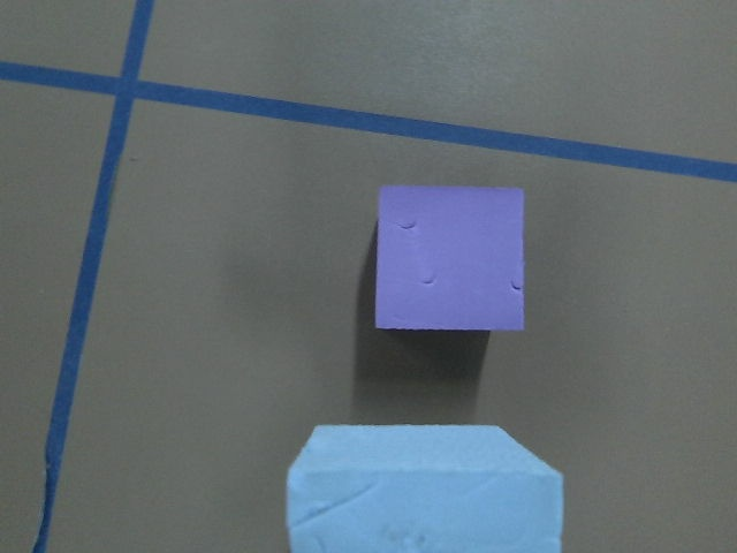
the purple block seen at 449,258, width Something like 5.7 centimetres.
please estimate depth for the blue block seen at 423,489 11.4 centimetres, roughly.
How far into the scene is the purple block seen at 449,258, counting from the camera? Roughly 20.5 centimetres.
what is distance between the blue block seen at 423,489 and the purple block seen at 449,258 Approximately 10.7 centimetres.
